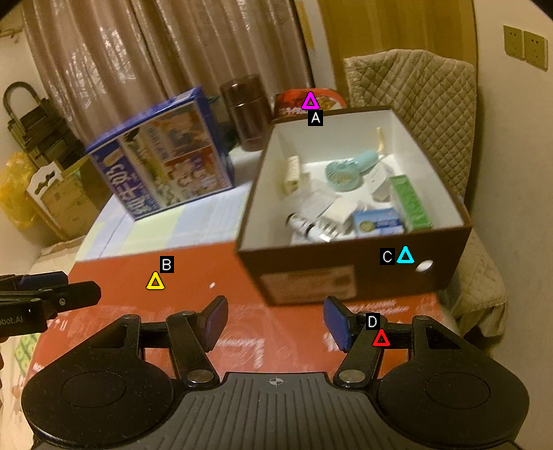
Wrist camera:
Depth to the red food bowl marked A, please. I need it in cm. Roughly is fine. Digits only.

57

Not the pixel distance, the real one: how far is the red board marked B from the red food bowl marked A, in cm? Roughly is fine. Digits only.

53

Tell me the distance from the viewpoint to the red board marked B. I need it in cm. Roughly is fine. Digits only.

43

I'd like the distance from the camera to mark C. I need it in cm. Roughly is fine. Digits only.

23

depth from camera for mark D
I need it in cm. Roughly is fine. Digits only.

8

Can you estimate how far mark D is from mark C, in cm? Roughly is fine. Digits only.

18

